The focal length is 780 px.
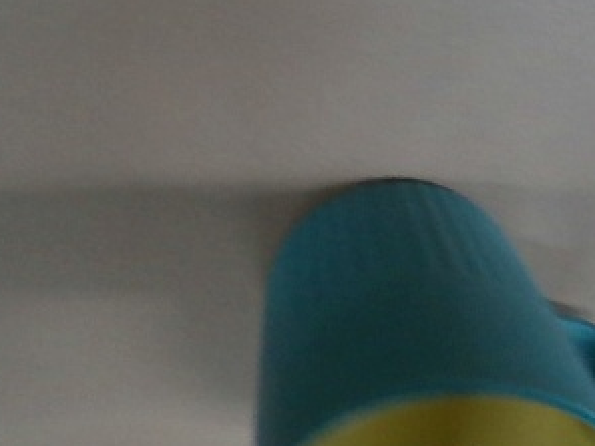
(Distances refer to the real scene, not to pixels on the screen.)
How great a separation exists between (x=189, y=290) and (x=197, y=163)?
0.040 meters

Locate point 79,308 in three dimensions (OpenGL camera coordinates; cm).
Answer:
(-6.5, -2.5, -23.1)

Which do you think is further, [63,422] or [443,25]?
[63,422]

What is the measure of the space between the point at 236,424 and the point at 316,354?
105mm

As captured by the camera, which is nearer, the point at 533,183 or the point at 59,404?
the point at 533,183

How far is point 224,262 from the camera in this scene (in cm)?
22.5

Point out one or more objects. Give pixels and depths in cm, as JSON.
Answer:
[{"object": "cup", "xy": [421, 366], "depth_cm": 14.1}]

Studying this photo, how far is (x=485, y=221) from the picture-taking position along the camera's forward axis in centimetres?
20.8

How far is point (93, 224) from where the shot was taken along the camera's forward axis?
21.8cm

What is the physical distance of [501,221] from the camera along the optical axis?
221 mm

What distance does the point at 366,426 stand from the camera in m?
0.176

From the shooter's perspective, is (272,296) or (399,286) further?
(272,296)

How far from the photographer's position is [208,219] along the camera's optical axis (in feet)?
0.717

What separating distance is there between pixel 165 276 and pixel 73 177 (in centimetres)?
3.9

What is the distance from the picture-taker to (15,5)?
0.190 m

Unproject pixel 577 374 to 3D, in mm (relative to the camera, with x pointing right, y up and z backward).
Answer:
(53, -29, -152)

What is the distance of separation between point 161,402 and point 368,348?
0.117 m

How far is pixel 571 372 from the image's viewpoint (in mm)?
151
